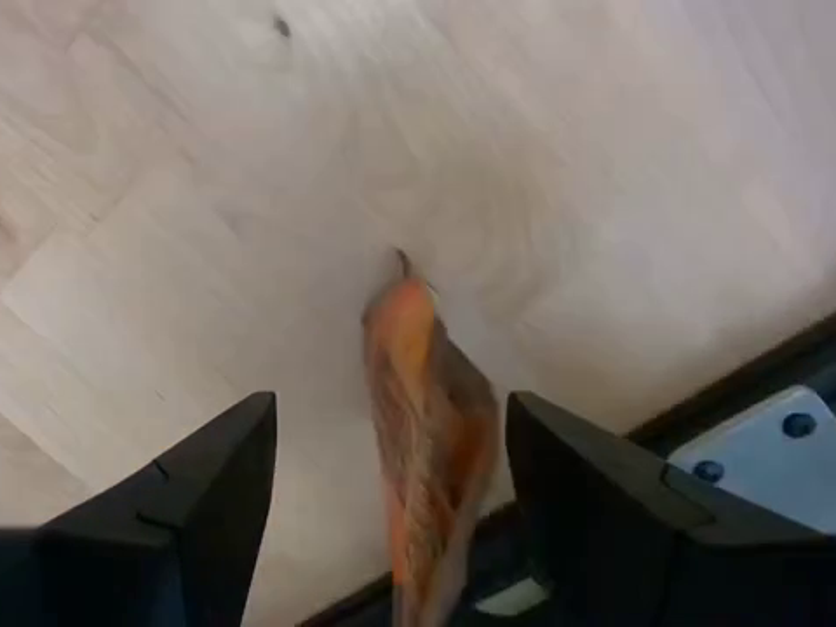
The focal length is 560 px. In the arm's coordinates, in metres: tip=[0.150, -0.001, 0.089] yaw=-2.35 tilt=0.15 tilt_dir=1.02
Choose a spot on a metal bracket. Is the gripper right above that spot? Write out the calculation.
Metal bracket: pixel (779, 455)
Where the gripper would land: (408, 266)
Gap right in the picture ~ 0.122 m
Gap up in the picture ~ -0.050 m
Picture right, in the arm's axes = (cos(yaw), sin(yaw)) = (cos(-2.35), sin(-2.35)) = (-0.703, -0.711)
Picture up, in the arm's axes = (-sin(yaw), cos(yaw)) = (0.711, -0.703)
Move = gap right * picture right + gap up * picture up = 0.122 * (-0.703, -0.711) + (-0.050) * (0.711, -0.703) = (-0.121, -0.052) m
Target = tip + move = (0.150, -0.001) + (-0.121, -0.052) = (0.029, -0.053) m
Length of the move = sqrt((-0.121)**2 + (-0.052)**2) = 0.132 m
Lined up (within 0.02 m)? 0.132 >= 0.02, so no
